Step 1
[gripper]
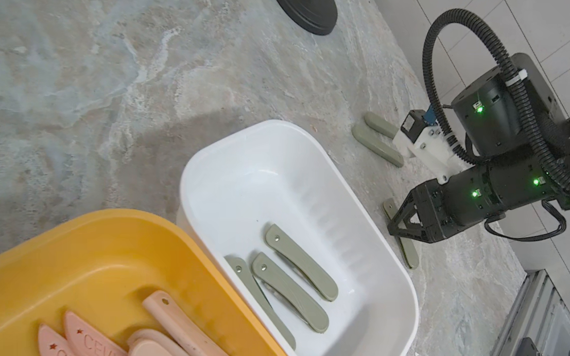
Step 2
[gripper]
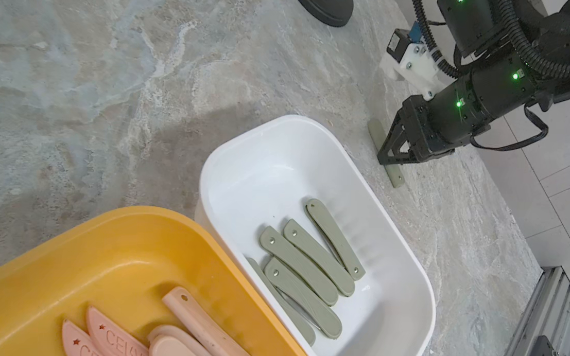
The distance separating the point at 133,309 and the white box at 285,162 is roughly 194 millimeters.
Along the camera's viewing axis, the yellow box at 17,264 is 195 millimeters out.
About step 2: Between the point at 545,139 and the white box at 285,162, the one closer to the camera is the white box at 285,162.
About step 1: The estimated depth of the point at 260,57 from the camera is 465 millimeters.
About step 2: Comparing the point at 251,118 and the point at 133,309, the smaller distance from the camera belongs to the point at 133,309.
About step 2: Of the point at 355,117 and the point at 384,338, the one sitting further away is the point at 355,117.
